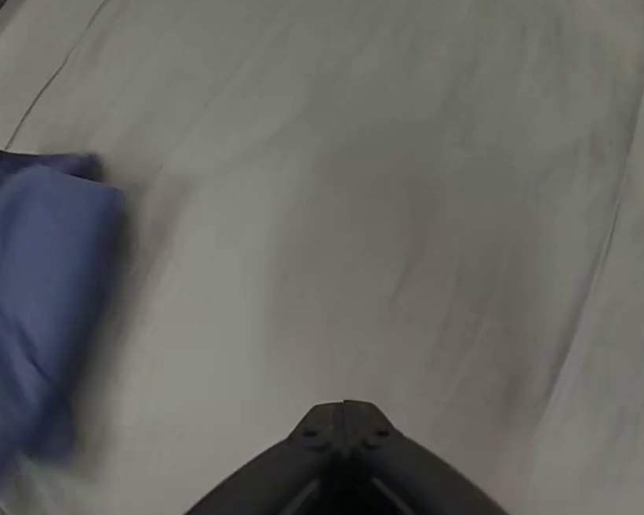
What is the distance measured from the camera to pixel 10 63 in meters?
0.451

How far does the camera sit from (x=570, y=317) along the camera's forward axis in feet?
0.470

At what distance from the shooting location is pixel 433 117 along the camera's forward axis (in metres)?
0.192

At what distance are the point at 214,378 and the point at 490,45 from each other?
8.11 inches

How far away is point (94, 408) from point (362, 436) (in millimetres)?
179

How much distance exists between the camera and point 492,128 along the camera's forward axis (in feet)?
0.588

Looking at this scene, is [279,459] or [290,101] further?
[290,101]

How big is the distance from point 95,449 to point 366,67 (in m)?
0.244

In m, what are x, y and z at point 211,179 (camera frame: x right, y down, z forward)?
(-0.059, -0.040, 0.228)

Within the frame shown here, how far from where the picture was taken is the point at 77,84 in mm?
333

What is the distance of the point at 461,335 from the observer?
157 millimetres

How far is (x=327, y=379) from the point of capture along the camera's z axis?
0.170 metres

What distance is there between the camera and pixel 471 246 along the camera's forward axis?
0.546 ft

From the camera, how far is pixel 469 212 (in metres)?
0.171

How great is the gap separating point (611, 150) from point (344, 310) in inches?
5.12

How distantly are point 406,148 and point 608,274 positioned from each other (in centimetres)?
10.1

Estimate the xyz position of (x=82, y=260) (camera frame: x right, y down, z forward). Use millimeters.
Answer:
(-121, 3, 206)

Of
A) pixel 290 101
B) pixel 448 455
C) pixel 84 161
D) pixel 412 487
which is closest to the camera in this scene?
pixel 412 487

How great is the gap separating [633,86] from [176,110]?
0.257 meters

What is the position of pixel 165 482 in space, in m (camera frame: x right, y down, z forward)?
(-0.071, 0.103, 0.179)

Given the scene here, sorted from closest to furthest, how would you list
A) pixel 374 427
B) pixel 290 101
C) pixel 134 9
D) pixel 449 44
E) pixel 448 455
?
1. pixel 374 427
2. pixel 448 455
3. pixel 449 44
4. pixel 290 101
5. pixel 134 9

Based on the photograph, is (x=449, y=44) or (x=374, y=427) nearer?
(x=374, y=427)

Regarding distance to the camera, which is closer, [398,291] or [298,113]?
[398,291]
